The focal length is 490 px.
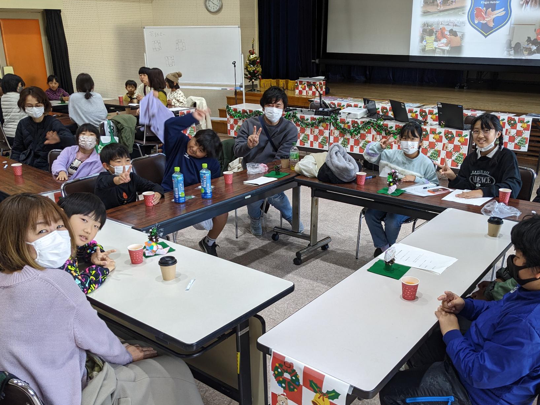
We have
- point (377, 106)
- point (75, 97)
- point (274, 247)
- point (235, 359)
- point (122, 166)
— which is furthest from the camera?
point (377, 106)

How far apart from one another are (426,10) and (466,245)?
8001 mm

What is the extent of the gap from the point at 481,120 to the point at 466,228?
0.99 meters

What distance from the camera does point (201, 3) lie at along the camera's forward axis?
32.0ft

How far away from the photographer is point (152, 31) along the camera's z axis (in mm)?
9473

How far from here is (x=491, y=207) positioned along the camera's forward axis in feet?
10.1

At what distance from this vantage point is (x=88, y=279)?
83.5 inches

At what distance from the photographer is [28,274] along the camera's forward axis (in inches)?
58.3

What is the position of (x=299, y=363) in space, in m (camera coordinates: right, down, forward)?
(0.10, 0.54, 1.61)

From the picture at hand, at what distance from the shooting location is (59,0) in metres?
9.09

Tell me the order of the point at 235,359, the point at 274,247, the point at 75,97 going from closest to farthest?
the point at 235,359 → the point at 274,247 → the point at 75,97

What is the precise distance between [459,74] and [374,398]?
991 cm

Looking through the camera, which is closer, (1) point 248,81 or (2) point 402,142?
(2) point 402,142

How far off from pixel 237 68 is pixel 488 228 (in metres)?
6.83

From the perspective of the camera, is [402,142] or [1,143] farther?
[1,143]

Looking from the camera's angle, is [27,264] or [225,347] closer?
[27,264]

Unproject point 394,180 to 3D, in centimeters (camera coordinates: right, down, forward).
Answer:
(91, -16, 353)

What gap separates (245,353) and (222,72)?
765 cm

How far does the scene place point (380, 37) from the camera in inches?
411

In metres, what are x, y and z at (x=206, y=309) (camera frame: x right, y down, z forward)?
(-0.25, 0.43, 1.94)

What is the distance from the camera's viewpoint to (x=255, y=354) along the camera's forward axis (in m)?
2.10

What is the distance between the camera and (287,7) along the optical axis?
32.0 feet

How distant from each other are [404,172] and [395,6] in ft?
24.5
